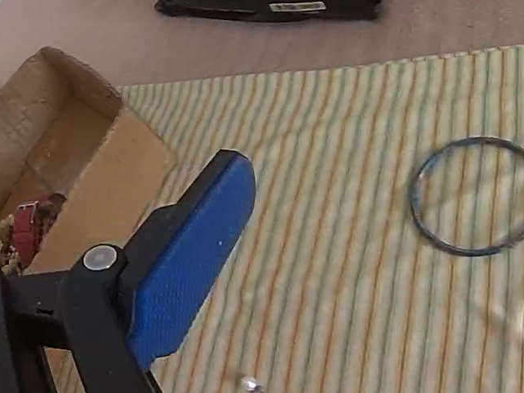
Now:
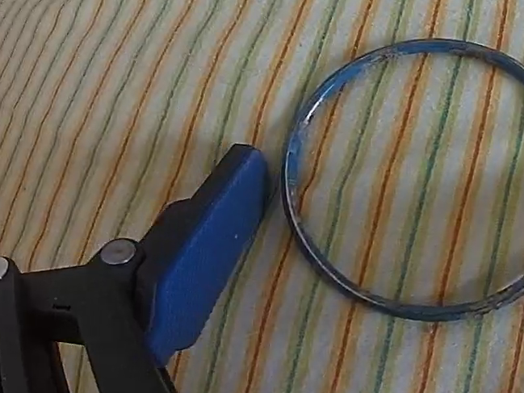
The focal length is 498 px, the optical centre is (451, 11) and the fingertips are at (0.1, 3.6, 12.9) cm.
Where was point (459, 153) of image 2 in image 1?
[488, 186]
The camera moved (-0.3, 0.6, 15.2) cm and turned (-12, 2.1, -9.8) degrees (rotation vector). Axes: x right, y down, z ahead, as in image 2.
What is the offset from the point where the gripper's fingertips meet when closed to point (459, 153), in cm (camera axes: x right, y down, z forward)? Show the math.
Match in image 1: (488, 186)
Lens distortion: too large to triangulate
Depth: about 11.2 cm
Right of the camera = (x - centre x) * depth / focal length = (459 - 451) * 11.2 / 498 = 0.2 cm
Down from the camera = (y - centre y) * depth / focal length = (153 - 11) * 11.2 / 498 = 3.2 cm
Offset = (right, down, depth) - fingertips = (0.2, 3.2, 11.2) - (0.1, 3.6, 12.9) = (0.1, -0.4, -1.7) cm
Would closing now pinch that exact spot? yes
